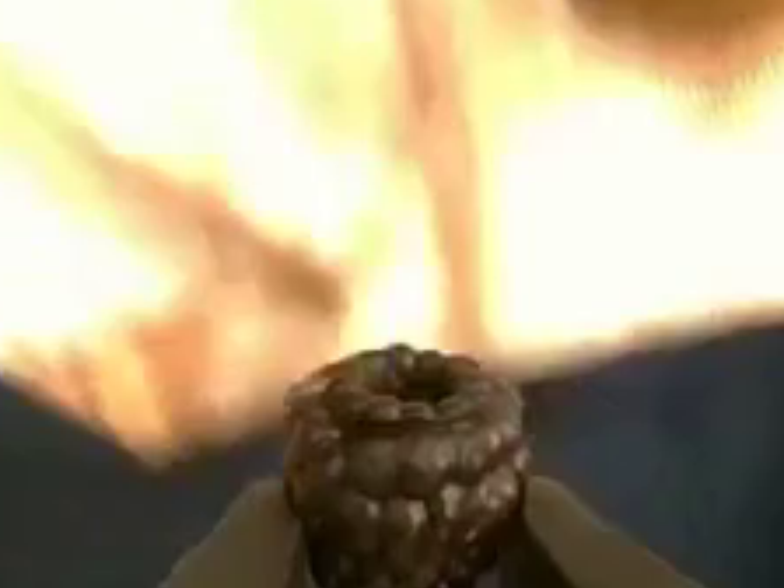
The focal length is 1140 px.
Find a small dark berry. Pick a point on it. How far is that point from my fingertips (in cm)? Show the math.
Where the fingertips would meet: at (416, 528), depth: about 10.9 cm
Small dark berry: at (404, 477), depth: about 9.7 cm
Ahead = object depth - fingertip depth = 9.7 - 10.9 = -1.2 cm
Right of the fingertips: about -0.2 cm
Down from the fingertips: about -0.6 cm
Total distance = sqrt(ahead^2 + right^2 + down^2) = sqrt((-1.2)^2 + (-0.2)^2 + (-0.6)^2) = 1.4 cm
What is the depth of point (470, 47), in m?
0.192
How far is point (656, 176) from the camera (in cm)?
17.8
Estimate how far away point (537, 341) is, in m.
0.166
